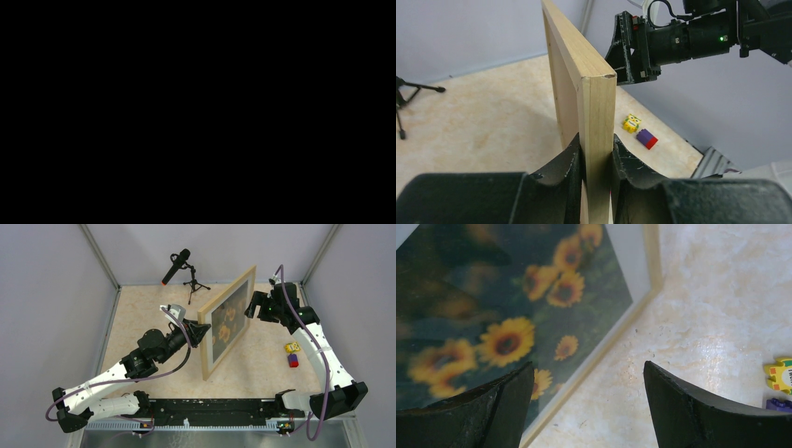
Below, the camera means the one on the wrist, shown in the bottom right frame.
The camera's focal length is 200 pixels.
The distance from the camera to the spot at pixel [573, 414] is 0.44m.
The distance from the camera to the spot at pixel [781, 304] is 0.31m.
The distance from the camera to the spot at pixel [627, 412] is 0.40m.
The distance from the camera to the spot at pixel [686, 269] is 0.35m.
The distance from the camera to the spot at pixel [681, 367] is 0.36m.
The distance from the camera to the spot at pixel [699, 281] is 0.35m.
